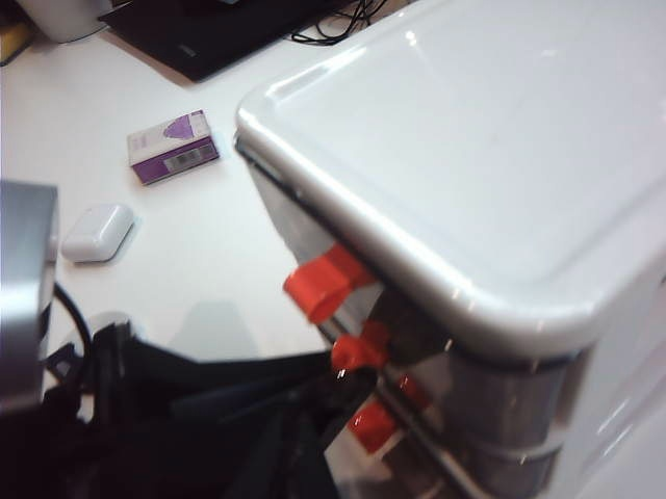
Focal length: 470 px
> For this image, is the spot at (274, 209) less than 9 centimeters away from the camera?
no
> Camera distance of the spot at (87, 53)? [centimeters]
71.9 centimeters
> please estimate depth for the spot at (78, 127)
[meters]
0.547 meters
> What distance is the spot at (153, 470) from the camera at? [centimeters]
12.9 centimeters
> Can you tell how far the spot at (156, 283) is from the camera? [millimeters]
342 millimeters
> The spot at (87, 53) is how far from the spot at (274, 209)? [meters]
0.716 meters
